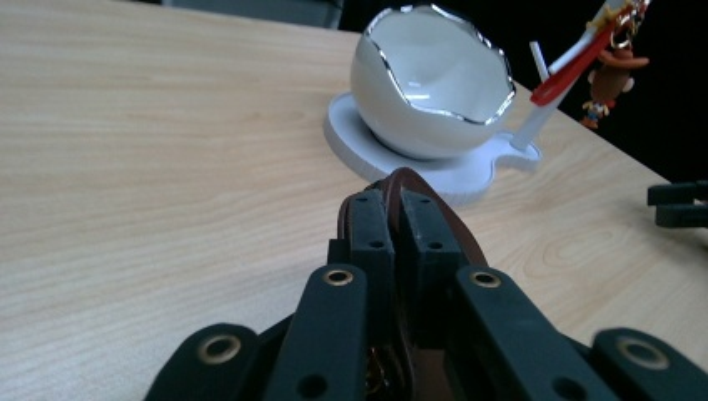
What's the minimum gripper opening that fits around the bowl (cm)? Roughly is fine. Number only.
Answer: 12
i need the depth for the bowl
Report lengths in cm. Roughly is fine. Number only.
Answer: 36
